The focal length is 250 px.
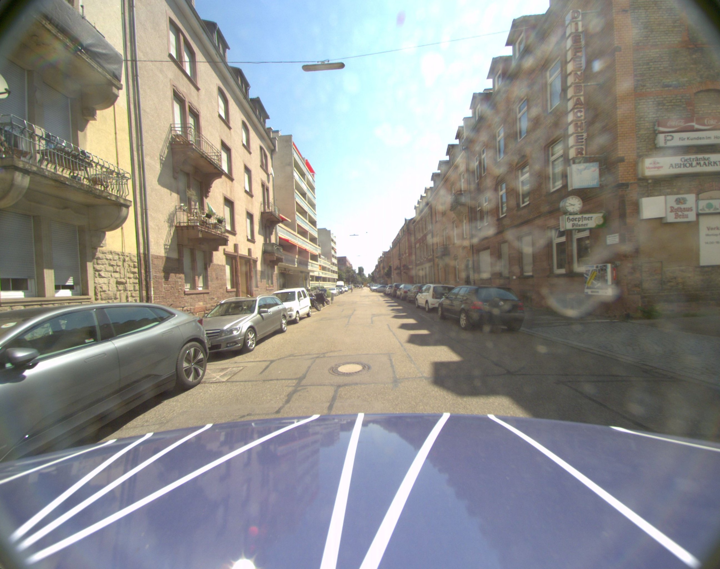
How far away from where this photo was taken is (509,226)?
46.3 ft

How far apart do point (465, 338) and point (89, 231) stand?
11.4 metres

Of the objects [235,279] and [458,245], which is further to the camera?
[458,245]

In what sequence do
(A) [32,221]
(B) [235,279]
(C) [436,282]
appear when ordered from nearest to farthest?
(A) [32,221] < (B) [235,279] < (C) [436,282]

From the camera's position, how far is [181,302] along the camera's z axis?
11181 mm

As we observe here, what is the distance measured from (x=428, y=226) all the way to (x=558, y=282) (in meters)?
24.7

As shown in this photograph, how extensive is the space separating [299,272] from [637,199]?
1334 inches

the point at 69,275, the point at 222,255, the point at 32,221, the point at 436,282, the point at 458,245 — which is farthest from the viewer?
the point at 436,282

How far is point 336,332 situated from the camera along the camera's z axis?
29.7 ft

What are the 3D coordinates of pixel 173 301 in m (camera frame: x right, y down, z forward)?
(-7.94, 0.58, 10.71)

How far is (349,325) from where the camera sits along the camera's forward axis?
10396mm

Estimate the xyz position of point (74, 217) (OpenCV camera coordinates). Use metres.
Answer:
(-8.01, -1.94, 7.05)

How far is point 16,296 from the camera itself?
20.7 feet

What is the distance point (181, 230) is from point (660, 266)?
17.4 m

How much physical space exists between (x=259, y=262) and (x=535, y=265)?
723 inches

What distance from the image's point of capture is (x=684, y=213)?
7.62 m

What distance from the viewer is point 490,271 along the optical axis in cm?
1699

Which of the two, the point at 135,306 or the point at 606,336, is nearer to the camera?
the point at 606,336

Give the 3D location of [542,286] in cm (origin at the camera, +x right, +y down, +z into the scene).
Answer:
(834, -5, 1164)

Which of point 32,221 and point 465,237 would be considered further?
point 465,237

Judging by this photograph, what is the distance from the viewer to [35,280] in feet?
20.5

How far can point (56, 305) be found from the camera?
6.51 metres

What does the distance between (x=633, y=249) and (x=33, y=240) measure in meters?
16.6
